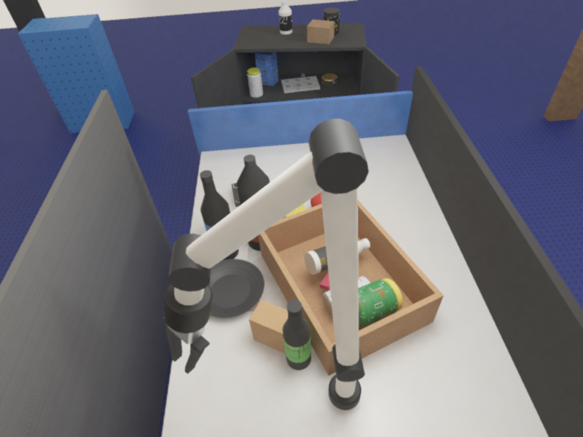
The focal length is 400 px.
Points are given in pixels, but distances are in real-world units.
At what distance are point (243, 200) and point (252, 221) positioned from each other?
23.73 inches

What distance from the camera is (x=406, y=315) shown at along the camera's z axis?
0.900 m

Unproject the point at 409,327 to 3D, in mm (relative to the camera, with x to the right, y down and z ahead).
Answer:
(282, 259, 960)

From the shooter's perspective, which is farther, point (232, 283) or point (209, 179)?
point (232, 283)

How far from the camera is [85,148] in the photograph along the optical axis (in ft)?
3.886

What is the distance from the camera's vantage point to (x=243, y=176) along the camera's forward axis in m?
1.029

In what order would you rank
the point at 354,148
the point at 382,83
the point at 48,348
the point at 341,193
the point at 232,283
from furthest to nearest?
the point at 382,83, the point at 232,283, the point at 48,348, the point at 341,193, the point at 354,148

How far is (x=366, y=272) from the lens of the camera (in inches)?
44.18

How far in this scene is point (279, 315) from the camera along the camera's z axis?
36.70 inches

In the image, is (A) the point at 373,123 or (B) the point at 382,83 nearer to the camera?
(A) the point at 373,123

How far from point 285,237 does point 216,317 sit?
0.291m

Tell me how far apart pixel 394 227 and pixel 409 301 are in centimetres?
26.5

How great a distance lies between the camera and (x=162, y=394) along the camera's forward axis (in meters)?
1.662

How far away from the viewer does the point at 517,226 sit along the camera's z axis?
2.838ft

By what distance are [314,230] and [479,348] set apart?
1.723 ft

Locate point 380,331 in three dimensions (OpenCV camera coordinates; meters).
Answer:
(0.196, 0.251, 0.895)

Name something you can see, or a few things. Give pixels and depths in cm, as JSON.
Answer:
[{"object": "box", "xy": [269, 325], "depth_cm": 91.7}, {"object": "jar", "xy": [378, 301], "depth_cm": 92.3}, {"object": "bottle", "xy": [296, 337], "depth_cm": 83.8}, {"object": "plate", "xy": [235, 288], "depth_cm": 110.7}]

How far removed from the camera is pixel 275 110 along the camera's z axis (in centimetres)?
145.6
